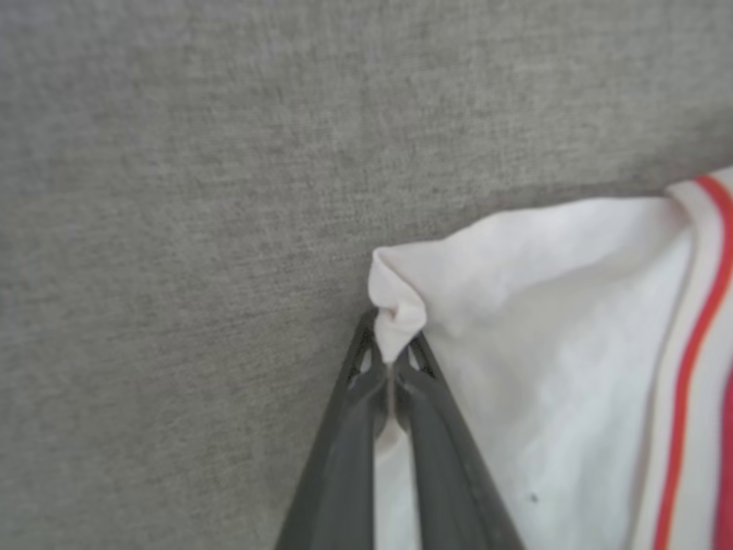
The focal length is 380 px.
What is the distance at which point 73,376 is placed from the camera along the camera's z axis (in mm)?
84

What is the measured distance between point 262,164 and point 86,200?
0.034 m

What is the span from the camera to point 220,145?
2.80 inches

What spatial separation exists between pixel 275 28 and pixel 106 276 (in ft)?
0.191

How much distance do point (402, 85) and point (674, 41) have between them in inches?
2.31

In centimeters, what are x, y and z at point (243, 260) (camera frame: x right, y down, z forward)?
(-2.5, -0.3, 7.8)

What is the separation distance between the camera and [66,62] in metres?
0.066

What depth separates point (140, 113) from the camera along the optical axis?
0.069 meters

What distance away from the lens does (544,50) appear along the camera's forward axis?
0.069 m

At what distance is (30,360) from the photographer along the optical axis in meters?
0.082

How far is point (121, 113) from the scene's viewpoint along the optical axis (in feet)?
0.226

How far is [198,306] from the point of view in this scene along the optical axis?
3.16 inches

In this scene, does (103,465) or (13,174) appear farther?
(103,465)

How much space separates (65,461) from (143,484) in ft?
0.061

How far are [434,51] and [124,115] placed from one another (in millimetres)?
58

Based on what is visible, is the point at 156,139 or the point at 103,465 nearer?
the point at 156,139

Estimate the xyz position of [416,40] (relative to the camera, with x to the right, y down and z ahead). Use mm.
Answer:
(9, -44, 67)

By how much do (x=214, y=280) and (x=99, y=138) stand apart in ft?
0.109

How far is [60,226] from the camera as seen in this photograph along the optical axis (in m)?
0.074

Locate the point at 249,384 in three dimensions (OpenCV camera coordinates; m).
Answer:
(-0.026, 0.025, 0.086)
